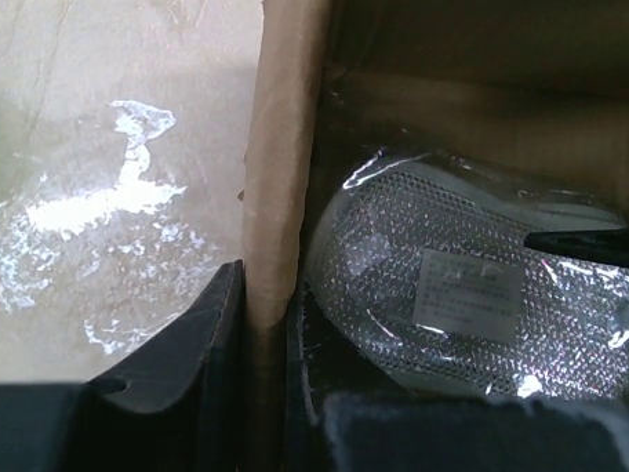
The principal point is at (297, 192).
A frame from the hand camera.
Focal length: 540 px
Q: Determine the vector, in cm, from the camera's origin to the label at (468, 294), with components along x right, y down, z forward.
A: 6.9, 4.1, 21.7
